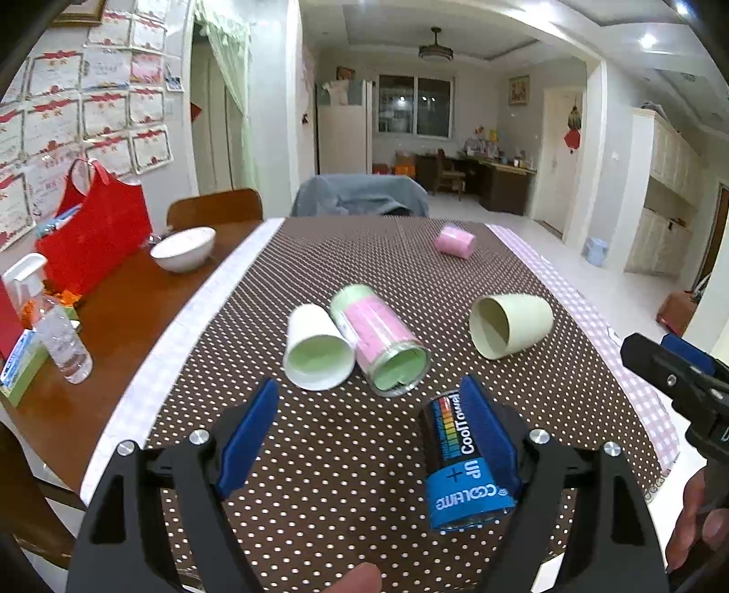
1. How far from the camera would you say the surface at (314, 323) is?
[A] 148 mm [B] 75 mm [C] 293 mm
C
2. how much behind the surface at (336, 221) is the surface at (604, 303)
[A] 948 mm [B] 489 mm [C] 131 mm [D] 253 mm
A
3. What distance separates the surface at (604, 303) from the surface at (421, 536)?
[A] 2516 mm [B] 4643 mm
A
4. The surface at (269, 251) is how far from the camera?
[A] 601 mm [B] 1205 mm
A
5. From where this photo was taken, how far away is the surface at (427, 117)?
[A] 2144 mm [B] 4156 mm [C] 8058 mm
B
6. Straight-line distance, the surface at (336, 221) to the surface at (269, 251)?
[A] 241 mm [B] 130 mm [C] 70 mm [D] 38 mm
A
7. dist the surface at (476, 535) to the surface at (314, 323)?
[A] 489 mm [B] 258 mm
B
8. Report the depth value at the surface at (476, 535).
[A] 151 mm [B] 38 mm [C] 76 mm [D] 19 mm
A
